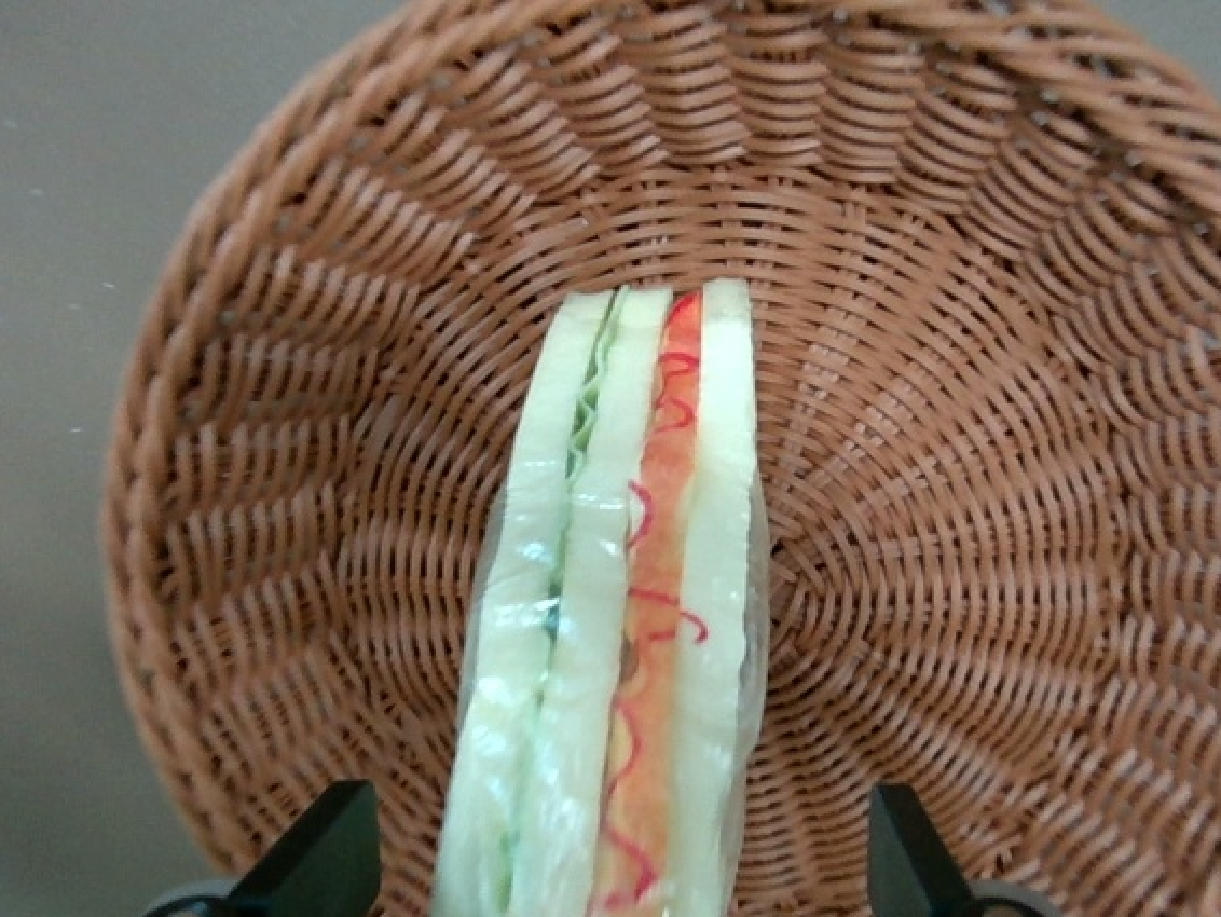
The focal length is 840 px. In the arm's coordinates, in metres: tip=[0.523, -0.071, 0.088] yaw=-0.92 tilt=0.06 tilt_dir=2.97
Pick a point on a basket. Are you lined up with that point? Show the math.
Basket: at (1066, 400)
Going straight down, the gripper lands at: (629, 797)
Gap right in the picture ≈ 0.108 m
Gap up in the picture ≈ 0.072 m
Picture right, in the arm's axes = (cos(yaw), sin(yaw)) = (cos(-0.92), sin(-0.92)) = (0.606, -0.796)
Picture up, in the arm's axes = (-sin(yaw), cos(yaw)) = (0.796, 0.606)
Move = gap right × picture right + gap up × picture up = 0.108 × (0.606, -0.796) + 0.072 × (0.796, 0.606) = (0.123, -0.042) m
New position = tip + move = (0.523, -0.071) + (0.123, -0.042) = (0.646, -0.113) m
Distance to move = √(0.123² + (-0.042)²) = 0.130 m
Lined up (within 0.02 m)? 0.130 ≥ 0.02, so no
